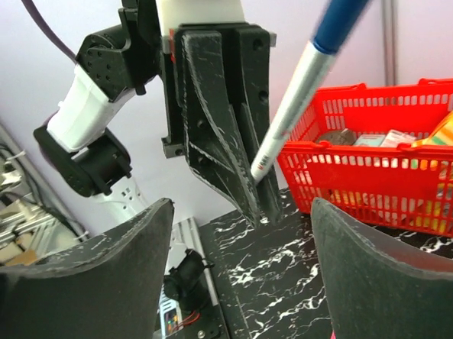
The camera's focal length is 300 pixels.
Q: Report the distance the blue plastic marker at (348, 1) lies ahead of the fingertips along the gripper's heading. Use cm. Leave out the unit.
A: 0.7
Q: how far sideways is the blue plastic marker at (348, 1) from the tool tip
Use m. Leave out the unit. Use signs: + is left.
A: -0.030
